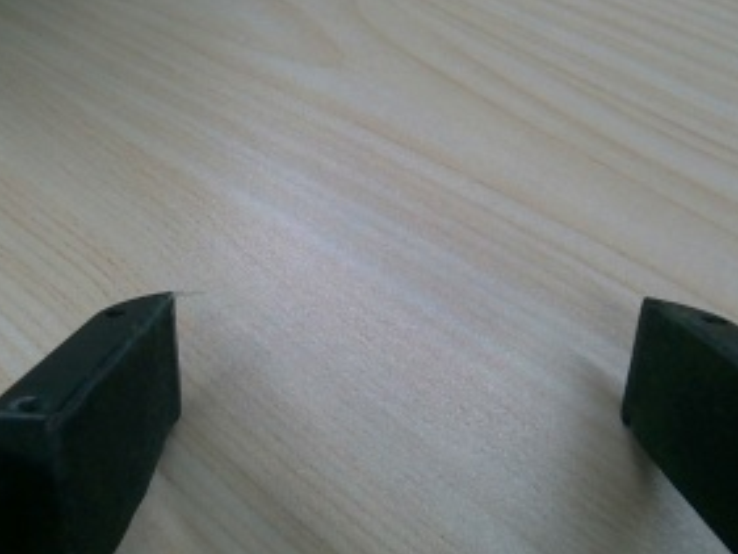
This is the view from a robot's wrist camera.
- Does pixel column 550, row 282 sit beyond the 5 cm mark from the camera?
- Yes
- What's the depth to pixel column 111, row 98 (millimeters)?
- ~139 mm
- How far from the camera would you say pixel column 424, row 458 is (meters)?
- ~0.099 m
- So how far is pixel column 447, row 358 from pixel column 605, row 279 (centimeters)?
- ~3.8 cm
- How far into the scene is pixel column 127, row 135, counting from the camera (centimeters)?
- ~13.3 cm
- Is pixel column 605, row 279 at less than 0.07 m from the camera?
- No
